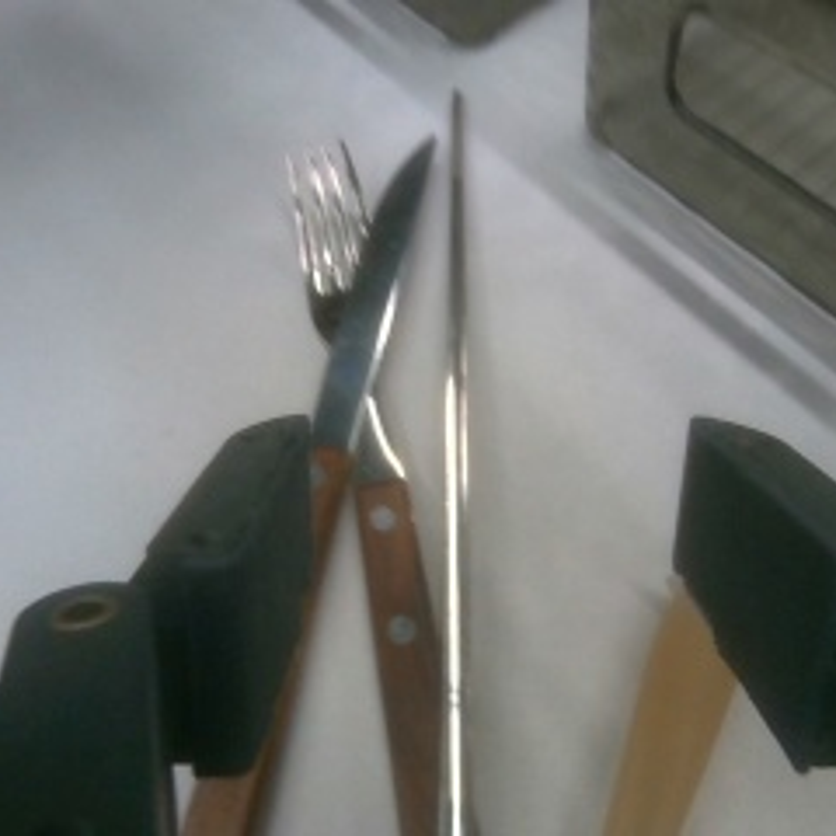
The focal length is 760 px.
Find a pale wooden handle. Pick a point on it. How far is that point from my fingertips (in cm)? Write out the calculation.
Where the fingertips would meet: pixel (487, 462), depth ≈ 11.2 cm
Pale wooden handle: pixel (687, 687), depth ≈ 15.7 cm
Forward = object depth − fingertip depth = 15.7 − 11.2 = 4.5 cm
Right of the fingertips ≈ 4.5 cm
Down from the fingertips ≈ 5.0 cm
Distance = √(forward² + right² + down²) = √(4.5² + 4.5² + 5.0²) = 8.1 cm
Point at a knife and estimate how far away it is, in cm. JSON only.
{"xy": [231, 795], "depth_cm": 15.7}
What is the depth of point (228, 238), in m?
0.239
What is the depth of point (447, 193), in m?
0.233
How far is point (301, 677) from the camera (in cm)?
17.5
